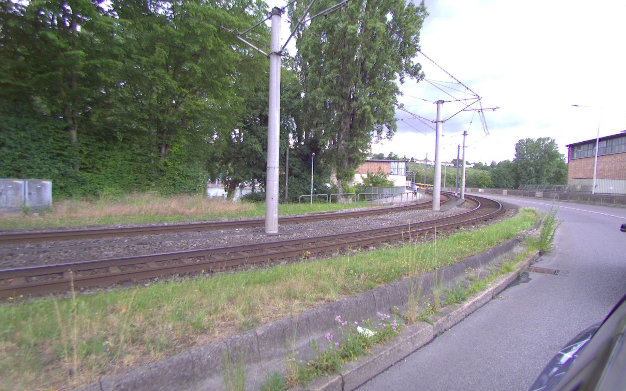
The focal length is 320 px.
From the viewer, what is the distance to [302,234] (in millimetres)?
10336

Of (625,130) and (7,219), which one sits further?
(625,130)

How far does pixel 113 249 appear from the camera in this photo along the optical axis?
6994mm

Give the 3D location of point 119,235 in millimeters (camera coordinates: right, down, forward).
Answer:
(-5004, 1114, 8535)

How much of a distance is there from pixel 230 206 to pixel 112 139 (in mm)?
6893

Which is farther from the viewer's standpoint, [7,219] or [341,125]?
[341,125]

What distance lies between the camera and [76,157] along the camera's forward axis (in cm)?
1437

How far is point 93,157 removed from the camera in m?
14.9

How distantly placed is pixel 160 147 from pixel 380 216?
38.5 ft

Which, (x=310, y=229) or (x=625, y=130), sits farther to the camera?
(x=625, y=130)

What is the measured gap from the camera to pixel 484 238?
8.21m

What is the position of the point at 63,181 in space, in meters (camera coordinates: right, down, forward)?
(-10.67, -0.42, 14.08)

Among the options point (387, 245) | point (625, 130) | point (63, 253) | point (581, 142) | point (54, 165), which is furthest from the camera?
point (581, 142)

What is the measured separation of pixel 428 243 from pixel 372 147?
1839 centimetres

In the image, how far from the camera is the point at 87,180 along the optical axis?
14658 mm

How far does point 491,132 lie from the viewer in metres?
32.2

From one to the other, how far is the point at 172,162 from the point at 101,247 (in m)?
10.6

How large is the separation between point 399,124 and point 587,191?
26911mm

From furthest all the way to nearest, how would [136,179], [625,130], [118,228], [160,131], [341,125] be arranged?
[625,130] > [341,125] > [160,131] > [136,179] > [118,228]

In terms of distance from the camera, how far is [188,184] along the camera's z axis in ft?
58.0

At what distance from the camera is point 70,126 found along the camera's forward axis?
14.1 m

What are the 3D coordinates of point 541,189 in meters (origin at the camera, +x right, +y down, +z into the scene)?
(34.95, -0.36, 48.59)

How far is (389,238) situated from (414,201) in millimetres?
22510
